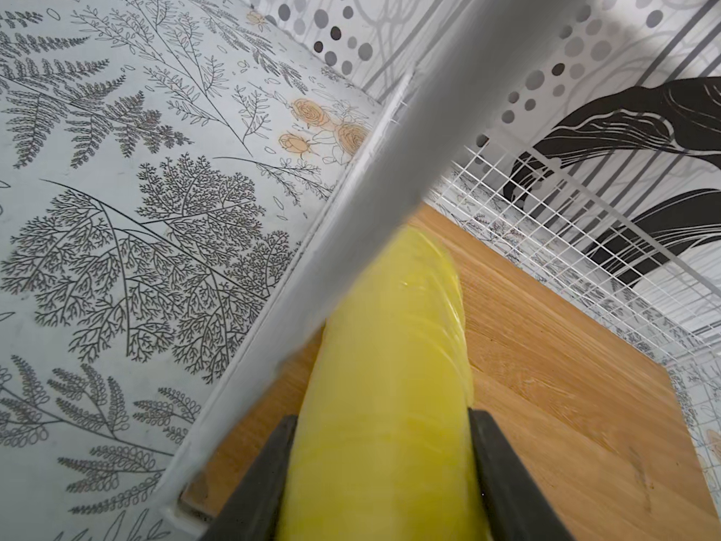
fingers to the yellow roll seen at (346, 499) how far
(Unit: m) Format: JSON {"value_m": 0.031}
